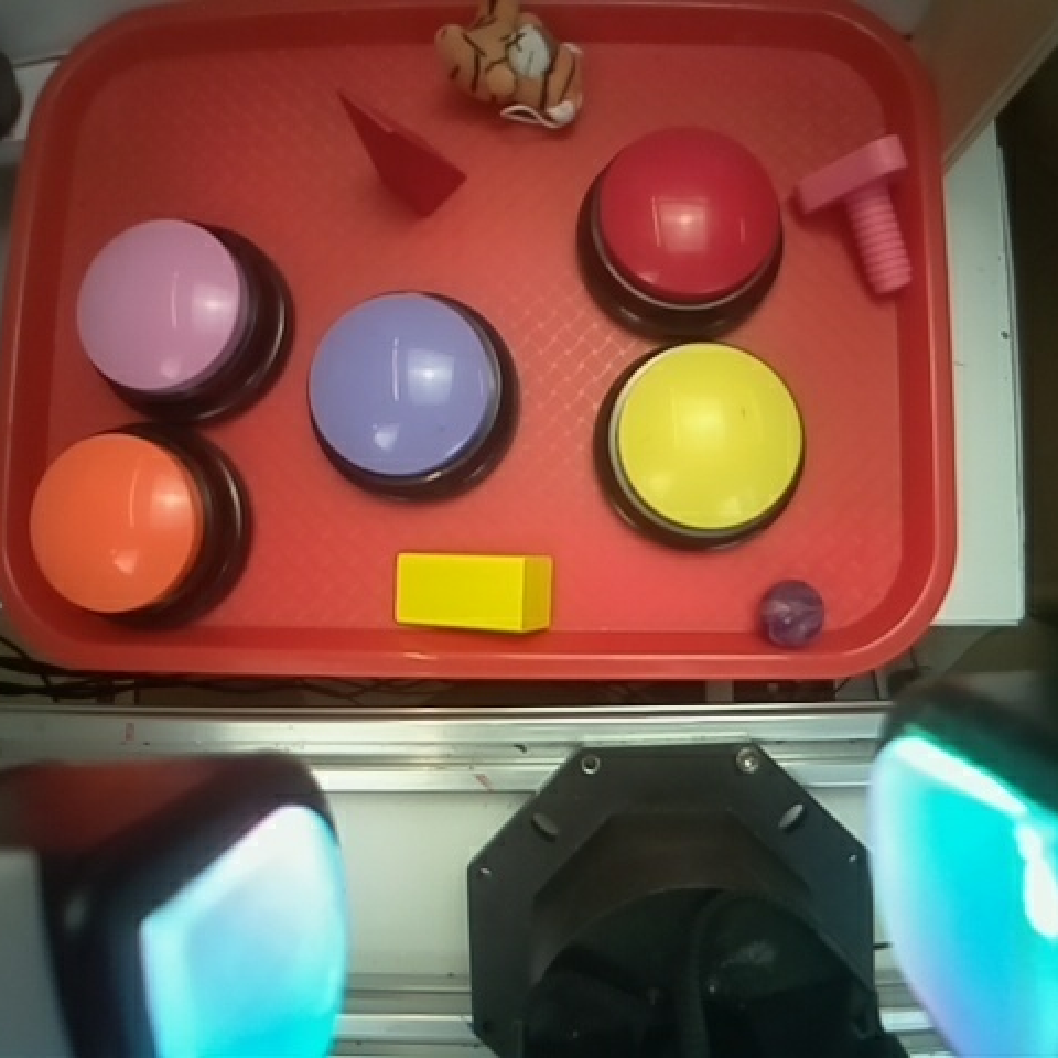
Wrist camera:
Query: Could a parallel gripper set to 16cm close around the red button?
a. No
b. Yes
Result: b
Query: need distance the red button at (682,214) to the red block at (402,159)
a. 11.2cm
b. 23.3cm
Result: a
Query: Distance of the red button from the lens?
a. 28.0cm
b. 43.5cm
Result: a
